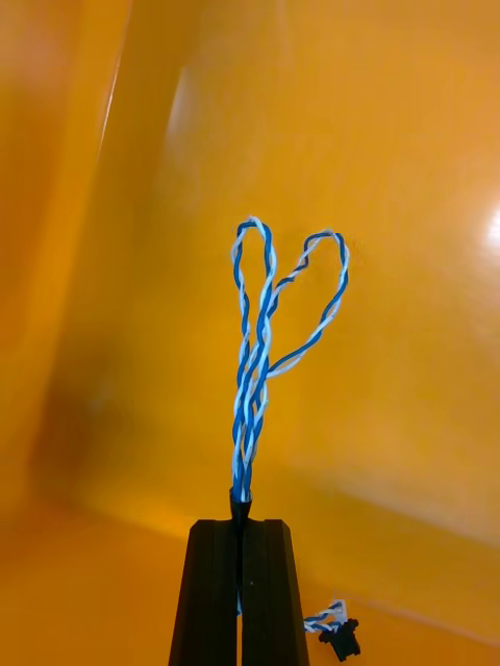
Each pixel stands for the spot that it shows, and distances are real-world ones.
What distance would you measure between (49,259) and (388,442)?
13.5cm

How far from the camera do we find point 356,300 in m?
0.138

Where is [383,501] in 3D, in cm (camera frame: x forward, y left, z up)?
(15.9, -5.6, -6.6)

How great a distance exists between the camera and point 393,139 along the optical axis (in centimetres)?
12.4

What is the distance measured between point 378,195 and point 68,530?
0.169 m

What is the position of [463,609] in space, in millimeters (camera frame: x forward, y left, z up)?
(172, -94, -117)

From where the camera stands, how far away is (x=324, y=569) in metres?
0.171

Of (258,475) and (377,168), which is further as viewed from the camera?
(258,475)

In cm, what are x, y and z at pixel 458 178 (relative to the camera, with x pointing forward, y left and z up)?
(12.5, -6.7, 4.8)

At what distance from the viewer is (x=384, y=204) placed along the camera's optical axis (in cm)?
12.9

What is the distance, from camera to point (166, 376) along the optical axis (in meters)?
0.151

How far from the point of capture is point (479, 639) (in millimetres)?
174

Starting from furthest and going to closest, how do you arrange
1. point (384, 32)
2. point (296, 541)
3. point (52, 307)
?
point (296, 541), point (52, 307), point (384, 32)

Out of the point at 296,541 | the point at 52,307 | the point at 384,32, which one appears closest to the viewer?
the point at 384,32

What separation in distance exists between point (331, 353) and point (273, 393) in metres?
0.026

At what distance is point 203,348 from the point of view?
0.147 metres

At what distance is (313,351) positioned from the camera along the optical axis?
144 mm

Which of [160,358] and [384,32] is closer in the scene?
[384,32]

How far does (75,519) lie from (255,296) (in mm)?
118

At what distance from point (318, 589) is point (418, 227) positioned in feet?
0.493

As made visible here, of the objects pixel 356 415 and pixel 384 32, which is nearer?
pixel 384 32

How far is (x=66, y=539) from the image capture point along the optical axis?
159 millimetres

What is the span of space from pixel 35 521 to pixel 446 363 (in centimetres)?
16.6
